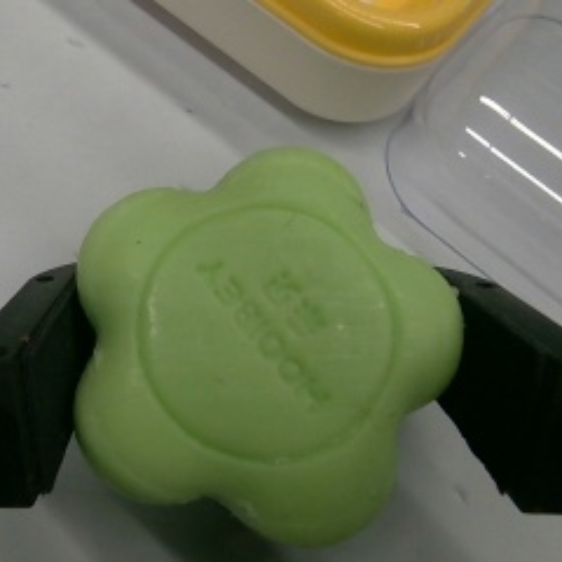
What's the actual width across the green soap at (277,324)? Answer: 5.5 centimetres
how far away is the green soap at (277,324) from the camera in this shot Answer: 6.8 centimetres
